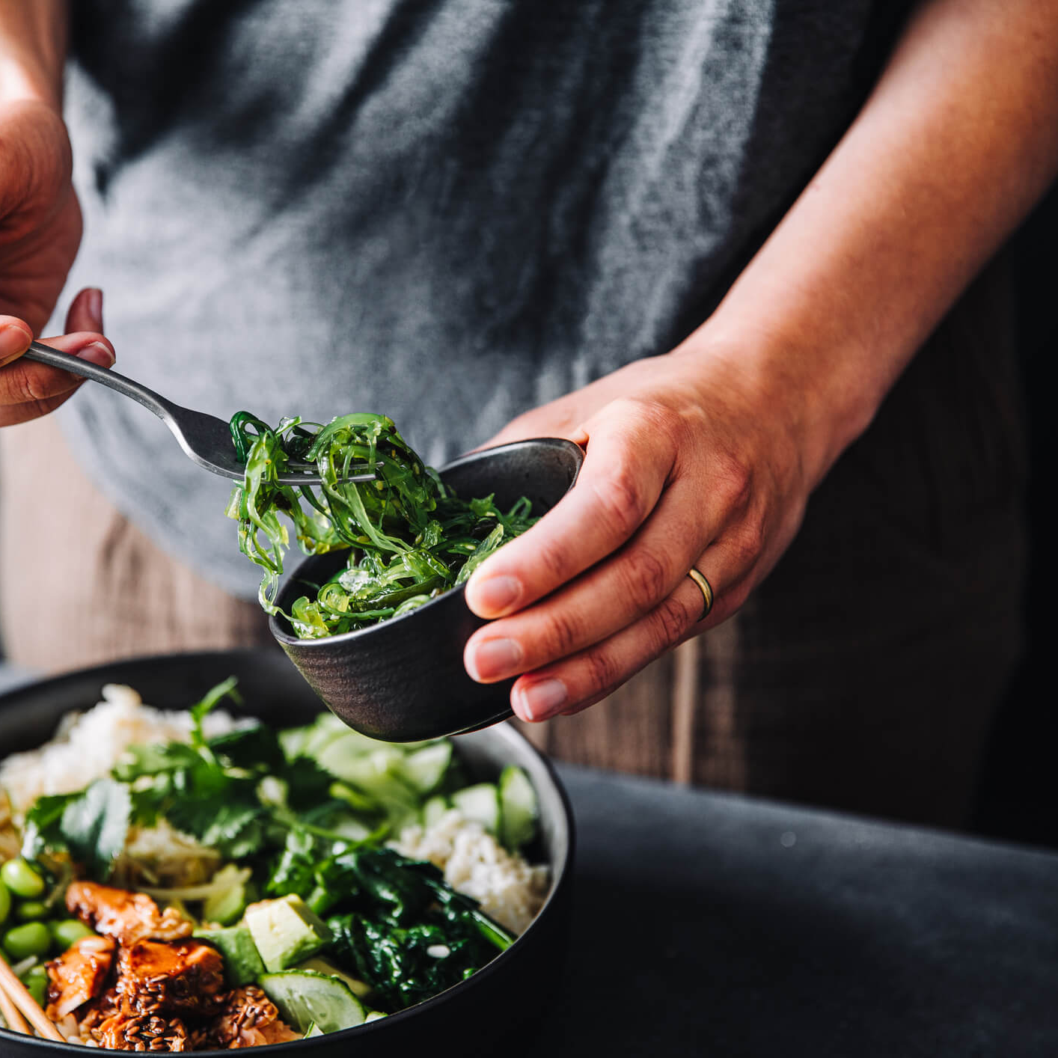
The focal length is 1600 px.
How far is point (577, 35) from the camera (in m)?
0.58
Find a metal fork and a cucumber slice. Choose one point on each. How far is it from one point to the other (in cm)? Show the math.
Metal fork: pixel (181, 420), depth ≈ 43.8 cm
Cucumber slice: pixel (313, 1000), depth ≈ 44.6 cm
Offset in the image plane ≈ 16.5 cm
Depth offset = 44.6 − 43.8 = 0.8 cm
Straight-line distance = √(offset in the image plane² + depth offset²) = √(16.5² + 0.8²) = 16.5 cm
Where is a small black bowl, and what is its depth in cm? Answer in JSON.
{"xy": [435, 631], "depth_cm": 39.1}
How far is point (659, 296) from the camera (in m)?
0.60
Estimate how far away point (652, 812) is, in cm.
58.6
